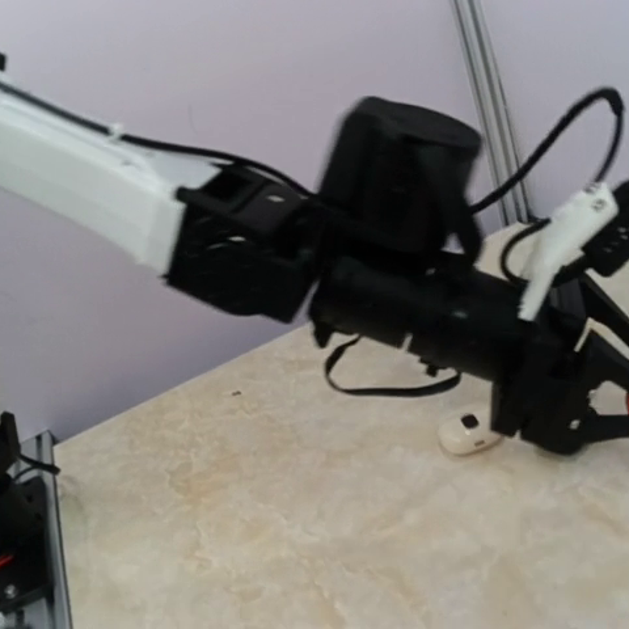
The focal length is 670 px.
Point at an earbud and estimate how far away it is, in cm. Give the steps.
Location: (463, 435)
Edges: (462, 417), (475, 451)
Apparent size = √((475 − 462)² + (451 − 417)²) = 36 px
Actual size ≈ 3.1 cm
Distance = focal length × actual size / apparent size = 670 × 3.1 / 36 = 57.7 cm
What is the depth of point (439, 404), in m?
0.616
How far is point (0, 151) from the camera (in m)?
0.357
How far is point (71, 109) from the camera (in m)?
0.720
